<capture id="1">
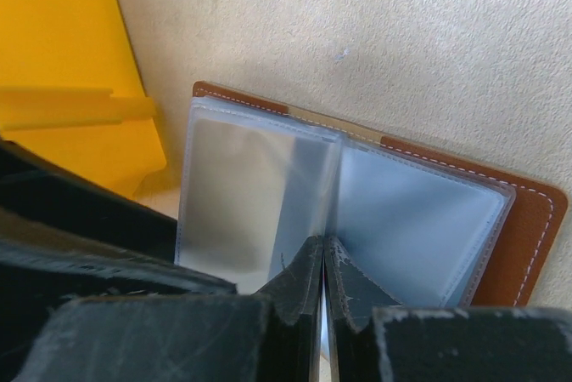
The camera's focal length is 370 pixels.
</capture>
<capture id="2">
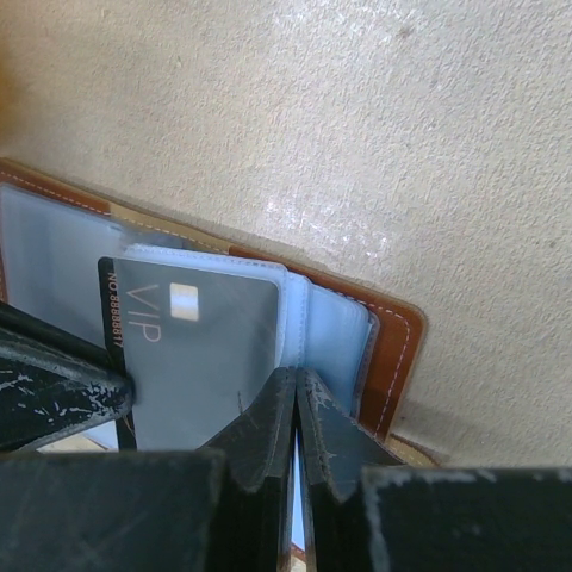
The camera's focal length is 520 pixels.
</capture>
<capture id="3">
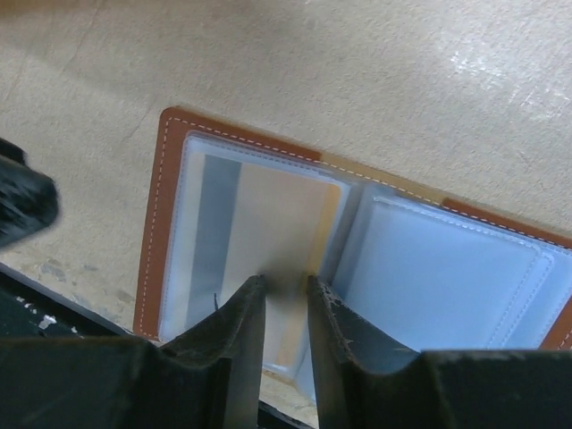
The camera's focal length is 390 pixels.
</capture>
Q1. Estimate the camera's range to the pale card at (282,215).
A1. 14 cm

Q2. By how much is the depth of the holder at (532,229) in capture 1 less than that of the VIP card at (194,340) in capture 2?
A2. 4 cm

